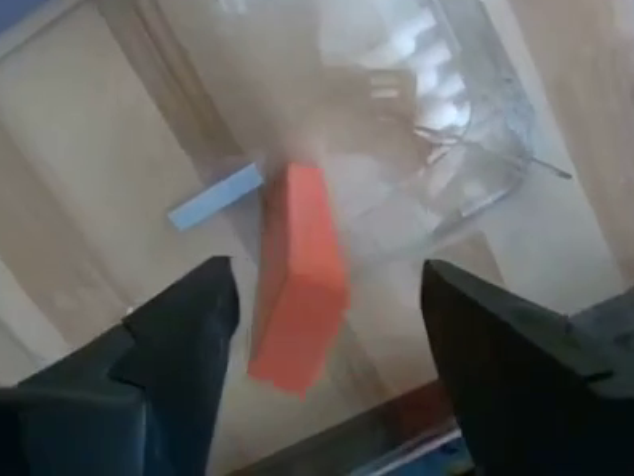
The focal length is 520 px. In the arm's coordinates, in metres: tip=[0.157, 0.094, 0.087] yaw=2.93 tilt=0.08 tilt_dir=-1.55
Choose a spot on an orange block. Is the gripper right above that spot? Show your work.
Orange block: pixel (295, 276)
Where the gripper would land: (321, 206)
Gap right in the image ≈ -0.008 m
Gap up in the image ≈ -0.005 m
Image right, in the arm's axes = (cos(yaw), sin(yaw)) = (cos(2.93), sin(2.93)) = (-0.978, 0.210)
Image up, in the arm's axes = (-sin(yaw), cos(yaw)) = (-0.210, -0.978)
Move = gap right × image right + gap up × image up = -0.008 × (-0.978, 0.210) + (-0.005) × (-0.210, -0.978) = (0.009, 0.003) m
Target = tip + move = (0.157, 0.094) + (0.009, 0.003) = (0.166, 0.097) m
Length of the move = √(0.009² + 0.003²) = 0.009 m
Lined up (within 0.02 m)? 0.009 < 0.02, so yes
